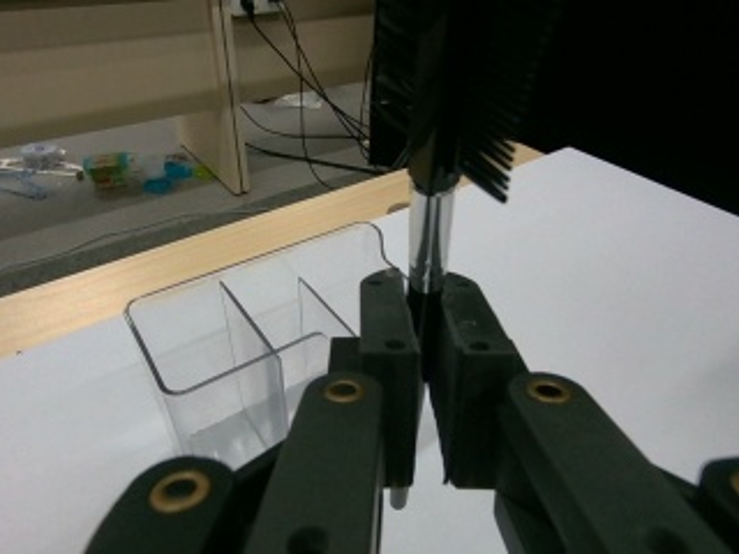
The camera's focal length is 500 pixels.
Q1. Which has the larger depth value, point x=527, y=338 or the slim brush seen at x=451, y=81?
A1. Point x=527, y=338

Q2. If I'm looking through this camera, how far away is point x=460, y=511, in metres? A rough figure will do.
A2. 0.25 m

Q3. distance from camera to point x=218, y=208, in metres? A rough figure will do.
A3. 1.71 m

